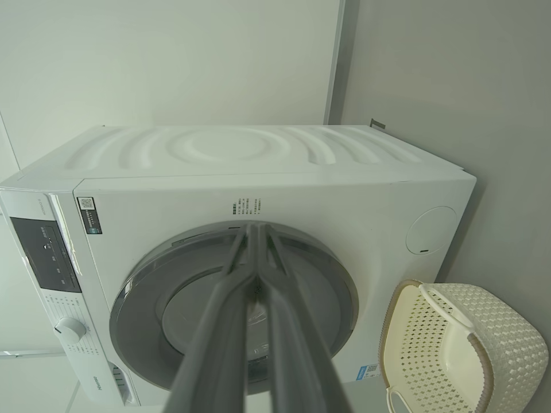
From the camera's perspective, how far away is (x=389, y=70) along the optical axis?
26.17 inches

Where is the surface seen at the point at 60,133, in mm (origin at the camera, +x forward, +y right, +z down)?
(778, -646, -219)

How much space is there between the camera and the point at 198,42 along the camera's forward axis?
78.5 cm

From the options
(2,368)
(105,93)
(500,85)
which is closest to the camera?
(500,85)

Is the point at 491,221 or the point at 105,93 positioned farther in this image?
the point at 105,93

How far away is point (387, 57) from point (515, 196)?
0.419 metres

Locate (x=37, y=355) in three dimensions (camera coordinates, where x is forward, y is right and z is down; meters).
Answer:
(1.146, -1.072, 0.680)

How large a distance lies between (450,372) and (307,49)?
879 mm

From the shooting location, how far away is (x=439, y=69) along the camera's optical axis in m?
0.539

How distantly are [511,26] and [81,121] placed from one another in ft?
3.243

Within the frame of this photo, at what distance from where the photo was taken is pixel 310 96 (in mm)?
938

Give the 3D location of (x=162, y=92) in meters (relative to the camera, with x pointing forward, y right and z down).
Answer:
(0.808, -0.338, -0.340)

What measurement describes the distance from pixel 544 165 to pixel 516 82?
0.126m

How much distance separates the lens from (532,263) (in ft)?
1.302

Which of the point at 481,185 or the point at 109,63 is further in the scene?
the point at 109,63

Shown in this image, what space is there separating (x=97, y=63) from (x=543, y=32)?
0.936 metres

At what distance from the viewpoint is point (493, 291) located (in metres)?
0.441

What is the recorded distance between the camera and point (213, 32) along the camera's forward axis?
0.786m

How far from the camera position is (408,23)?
60.8cm

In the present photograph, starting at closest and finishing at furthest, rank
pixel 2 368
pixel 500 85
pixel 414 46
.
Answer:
pixel 500 85
pixel 414 46
pixel 2 368

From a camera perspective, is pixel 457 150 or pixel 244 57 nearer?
pixel 457 150

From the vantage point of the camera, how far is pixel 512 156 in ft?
1.389

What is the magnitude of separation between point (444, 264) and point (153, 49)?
872mm
